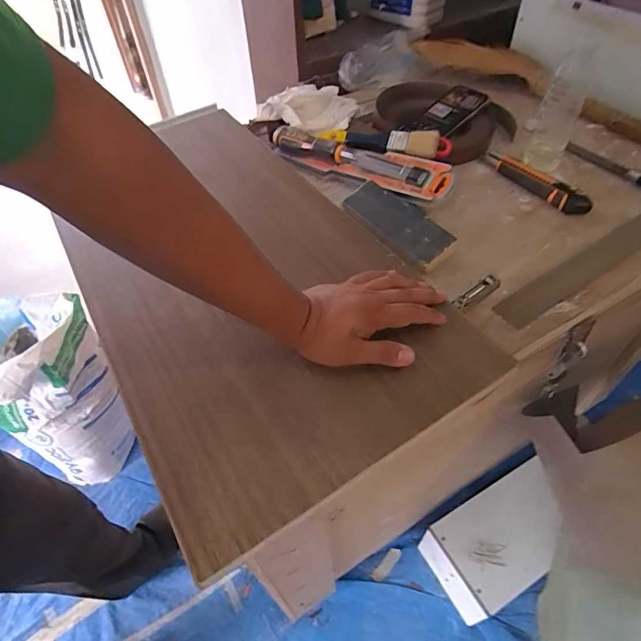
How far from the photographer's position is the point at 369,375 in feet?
1.407

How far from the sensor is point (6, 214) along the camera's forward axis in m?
1.923

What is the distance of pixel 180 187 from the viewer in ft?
1.009

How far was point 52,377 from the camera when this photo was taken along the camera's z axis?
35.81 inches

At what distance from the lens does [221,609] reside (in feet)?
3.190

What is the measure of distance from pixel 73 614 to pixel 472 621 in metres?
0.885

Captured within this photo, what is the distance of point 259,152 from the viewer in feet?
2.343

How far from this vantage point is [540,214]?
0.628 metres

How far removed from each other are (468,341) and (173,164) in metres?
0.324

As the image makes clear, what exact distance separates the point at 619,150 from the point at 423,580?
0.957 m

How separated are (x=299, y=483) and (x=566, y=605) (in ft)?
2.191

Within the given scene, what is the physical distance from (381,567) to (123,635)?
583mm

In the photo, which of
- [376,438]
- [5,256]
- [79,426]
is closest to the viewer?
[376,438]

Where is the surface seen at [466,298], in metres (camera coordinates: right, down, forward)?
(0.169, -0.025, 0.502)

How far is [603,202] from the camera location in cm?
65.0

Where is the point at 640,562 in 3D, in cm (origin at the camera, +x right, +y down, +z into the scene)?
(42.6, 32.2, 57.7)

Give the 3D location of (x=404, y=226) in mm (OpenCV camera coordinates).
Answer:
(112, -126, 578)

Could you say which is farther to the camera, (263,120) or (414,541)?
(414,541)

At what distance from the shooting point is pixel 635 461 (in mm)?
554

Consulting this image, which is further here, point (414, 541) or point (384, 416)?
point (414, 541)

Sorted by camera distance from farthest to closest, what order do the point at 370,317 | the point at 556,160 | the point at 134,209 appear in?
the point at 556,160 > the point at 370,317 > the point at 134,209

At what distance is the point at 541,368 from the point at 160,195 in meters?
0.504

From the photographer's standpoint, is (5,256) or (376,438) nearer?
(376,438)
